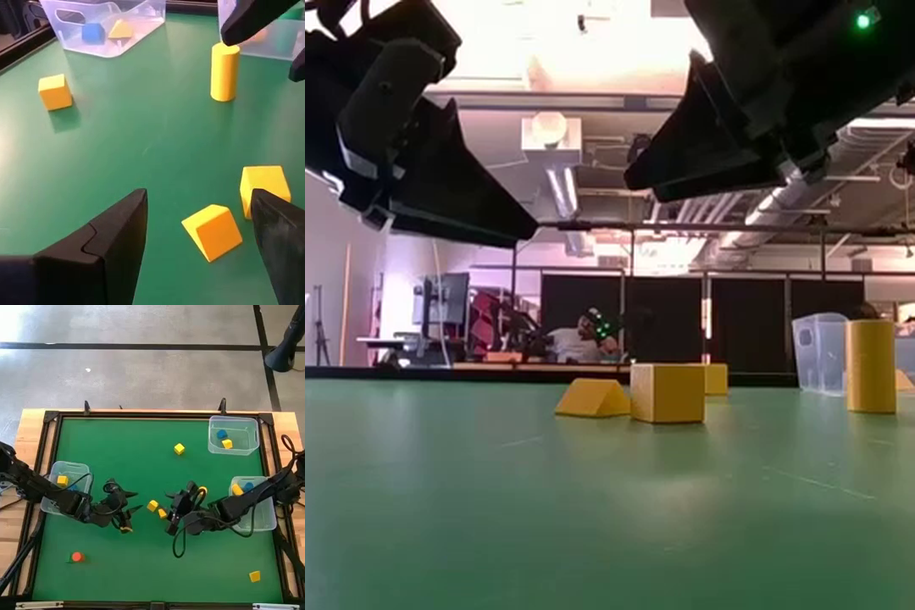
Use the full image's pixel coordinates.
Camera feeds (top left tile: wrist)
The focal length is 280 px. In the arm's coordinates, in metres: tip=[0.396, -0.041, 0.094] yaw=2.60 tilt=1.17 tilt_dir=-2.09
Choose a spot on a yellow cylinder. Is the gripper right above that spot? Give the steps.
Yellow cylinder: pixel (225, 71)
Where the gripper would land: (201, 299)
Offset right in the picture ≈ 0.039 m
Offset up in the picture ≈ 0.221 m
Picture right, in the arm's axes = (cos(yaw), sin(yaw)) = (cos(2.60), sin(2.60)) = (-0.857, 0.516)
Picture up, in the arm's axes = (-sin(yaw), cos(yaw)) = (-0.516, -0.857)
Move = offset right · picture right + offset up · picture up = 0.039 · (-0.857, 0.516) + 0.221 · (-0.516, -0.857) = (-0.147, -0.169) m
New position = tip + move = (0.396, -0.041) + (-0.147, -0.169) = (0.249, -0.210) m
Distance to move = √((-0.147)² + (-0.169)²) = 0.224 m
Lined up (within 0.02 m)? 0.224 ≥ 0.02, so no
